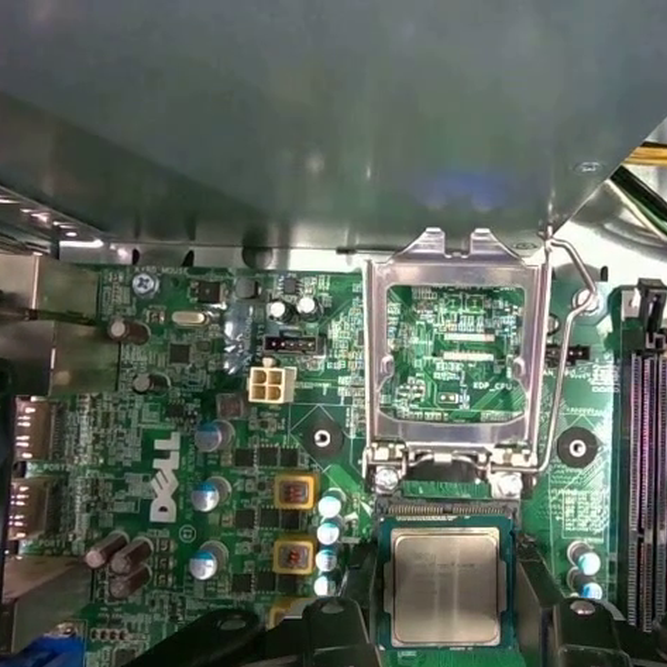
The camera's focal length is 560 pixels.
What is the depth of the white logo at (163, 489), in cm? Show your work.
Real size ≈ 2.5 cm
Edges: (162, 522), (167, 439)
Apparent size = √((167 - 162)² + (522 - 439)²) = 83 px
Depth = focal length × real size / apparent size = 560 × 2.5 / 83 = 16.9 cm
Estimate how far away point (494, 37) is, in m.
0.064
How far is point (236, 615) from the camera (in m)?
0.103
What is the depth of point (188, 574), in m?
0.164
